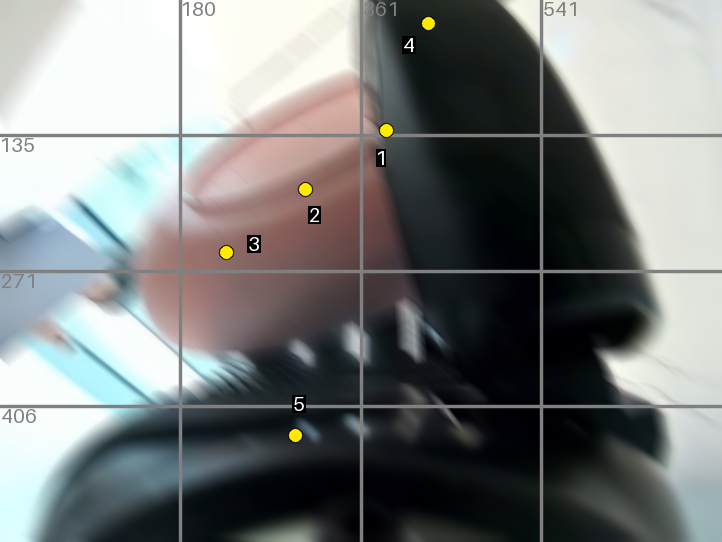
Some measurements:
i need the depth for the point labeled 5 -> Around 52 mm.
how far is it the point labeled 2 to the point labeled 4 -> Around 46 mm.
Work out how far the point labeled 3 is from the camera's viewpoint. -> Around 98 mm.
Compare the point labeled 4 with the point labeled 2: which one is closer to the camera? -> The point labeled 4.
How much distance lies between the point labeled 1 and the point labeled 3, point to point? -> Around 57 mm.
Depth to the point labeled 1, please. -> Around 72 mm.
